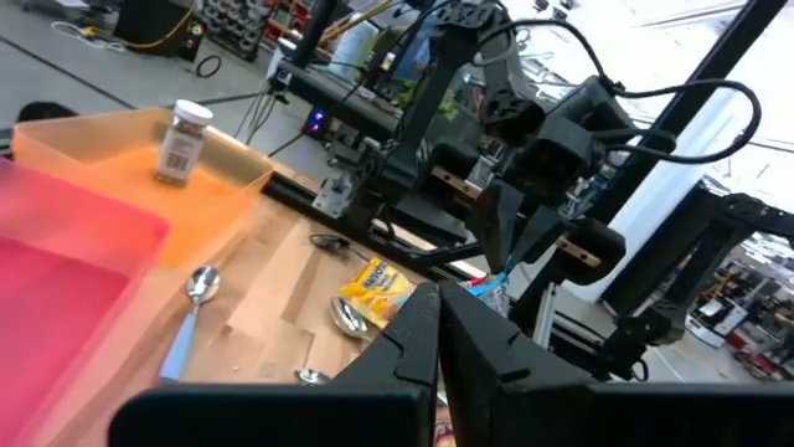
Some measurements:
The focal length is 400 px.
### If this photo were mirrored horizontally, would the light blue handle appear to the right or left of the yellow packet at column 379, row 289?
Right.

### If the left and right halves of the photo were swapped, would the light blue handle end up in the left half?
No.

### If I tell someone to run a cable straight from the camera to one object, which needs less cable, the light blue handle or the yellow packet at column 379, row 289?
The light blue handle.

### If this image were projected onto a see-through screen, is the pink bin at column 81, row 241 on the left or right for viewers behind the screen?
Right.

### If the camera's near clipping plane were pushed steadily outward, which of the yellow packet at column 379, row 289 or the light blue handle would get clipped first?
The light blue handle.

